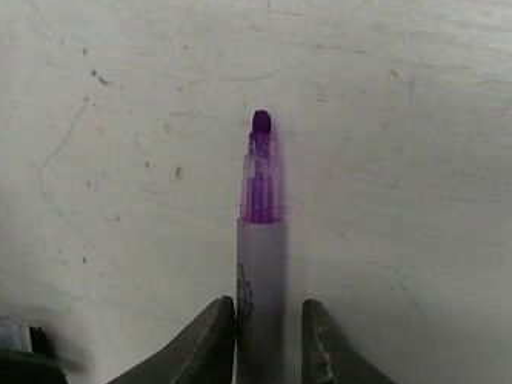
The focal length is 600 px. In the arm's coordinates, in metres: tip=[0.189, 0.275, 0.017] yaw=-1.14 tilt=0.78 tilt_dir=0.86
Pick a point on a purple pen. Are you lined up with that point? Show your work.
Purple pen: at (259, 257)
Where the gripper would land if lowered vertically: (267, 316)
Error right in the image: about -0.002 m
Error up in the image: about 0.015 m
Image right, in the arm's axes = (cos(yaw), sin(yaw)) = (cos(-1.14), sin(-1.14)) = (0.418, -0.909)
Image up, in the arm's axes = (-sin(yaw), cos(yaw)) = (0.909, 0.418)
Move = error right * image right + error up * image up = -0.002 * (0.418, -0.909) + 0.015 * (0.909, 0.418) = (0.013, 0.008) m
New position = tip + move = (0.189, 0.275) + (0.013, 0.008) = (0.202, 0.283) m
Distance to move = sqrt(0.013^2 + 0.008^2) = 0.015 m
Lined up (within 0.02 m)? 0.015 < 0.02, so yes
